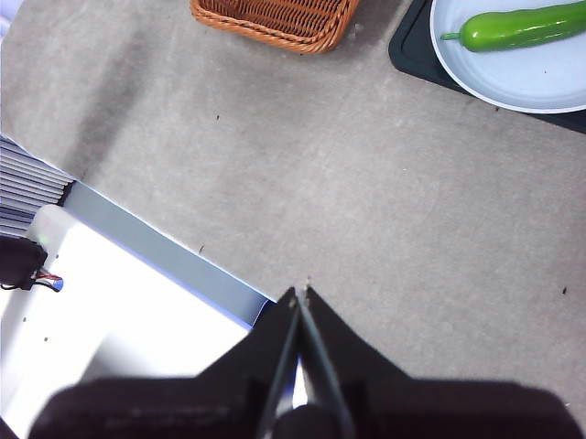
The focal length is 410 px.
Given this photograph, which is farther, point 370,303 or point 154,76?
point 154,76

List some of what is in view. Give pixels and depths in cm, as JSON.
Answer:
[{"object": "plate", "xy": [531, 82], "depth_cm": 36.2}]

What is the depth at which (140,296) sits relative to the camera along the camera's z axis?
1.660ft

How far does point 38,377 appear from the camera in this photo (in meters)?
0.54

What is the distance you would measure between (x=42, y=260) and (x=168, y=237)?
0.691 feet

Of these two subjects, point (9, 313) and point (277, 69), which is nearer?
point (277, 69)

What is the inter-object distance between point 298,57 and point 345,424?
1.474ft

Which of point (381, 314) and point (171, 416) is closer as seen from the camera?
point (171, 416)

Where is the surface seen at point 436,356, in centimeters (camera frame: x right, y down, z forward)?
(11.5, 11.7, 35.1)

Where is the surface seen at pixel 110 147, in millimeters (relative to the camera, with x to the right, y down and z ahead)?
(-251, -93, 548)

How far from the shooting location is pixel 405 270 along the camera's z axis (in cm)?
37.4

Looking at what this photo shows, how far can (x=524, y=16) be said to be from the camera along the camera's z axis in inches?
13.60

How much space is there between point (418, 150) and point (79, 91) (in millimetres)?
490

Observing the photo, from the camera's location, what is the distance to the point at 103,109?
1.865ft

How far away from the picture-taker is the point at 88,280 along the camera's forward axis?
0.54 metres

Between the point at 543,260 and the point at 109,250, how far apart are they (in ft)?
1.61

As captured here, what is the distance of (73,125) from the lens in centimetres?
58.5

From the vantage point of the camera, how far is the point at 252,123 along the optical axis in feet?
1.54
